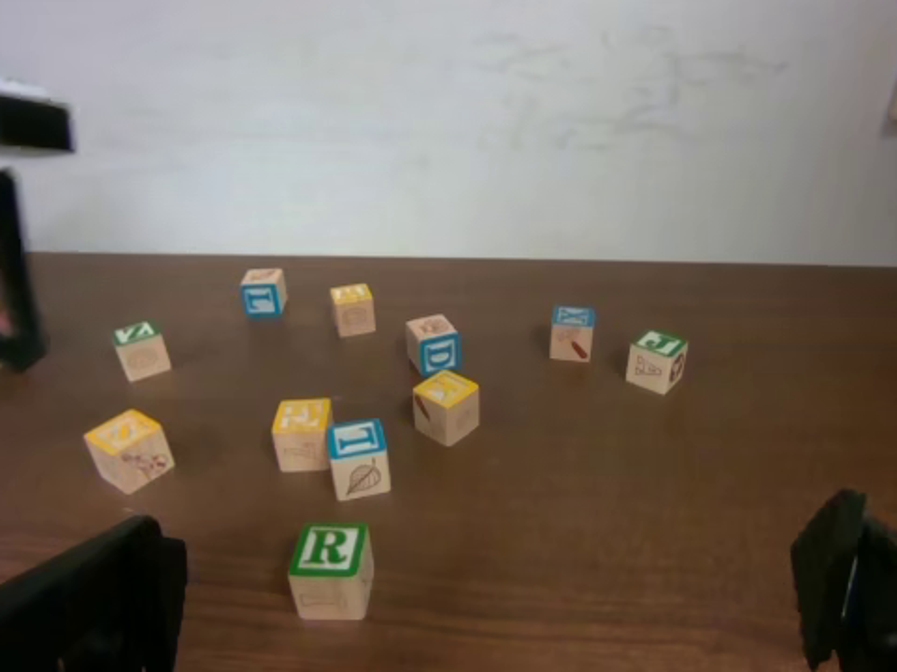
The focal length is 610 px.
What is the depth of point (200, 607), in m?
0.276
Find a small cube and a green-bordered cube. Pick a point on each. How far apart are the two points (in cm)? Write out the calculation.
Small cube: at (658, 348), depth ≈ 41.4 cm
Green-bordered cube: at (139, 342), depth ≈ 43.3 cm
Gap across the image ≈ 36.6 cm
Depth gap = 43.3 - 41.4 = 1.9 cm
Total distance = √(gap across the image² + depth gap²) = √(36.6² + 1.9²) = 36.6 cm
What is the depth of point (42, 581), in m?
0.067
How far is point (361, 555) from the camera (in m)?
0.264
